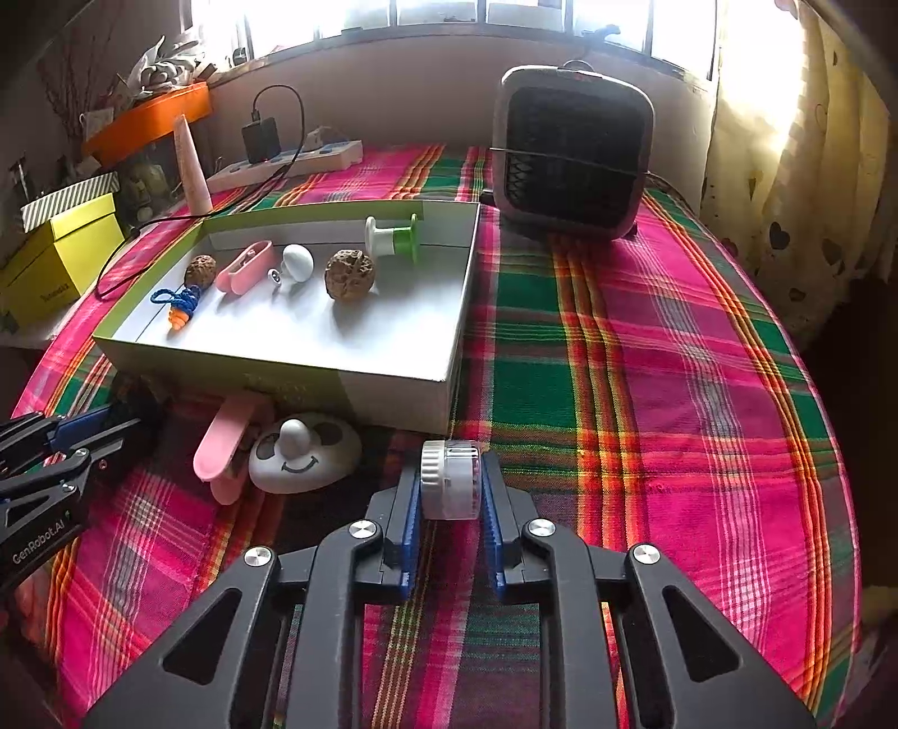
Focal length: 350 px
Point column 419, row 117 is 43 millimetres above the table.
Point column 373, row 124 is 35 millimetres above the table.
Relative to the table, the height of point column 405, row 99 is 75 millimetres.
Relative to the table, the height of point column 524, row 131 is 80 millimetres.
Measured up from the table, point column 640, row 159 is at 78 millimetres.
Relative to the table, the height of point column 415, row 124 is 30 millimetres.
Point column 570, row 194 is 38 millimetres above the table.
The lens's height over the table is 123 millimetres.
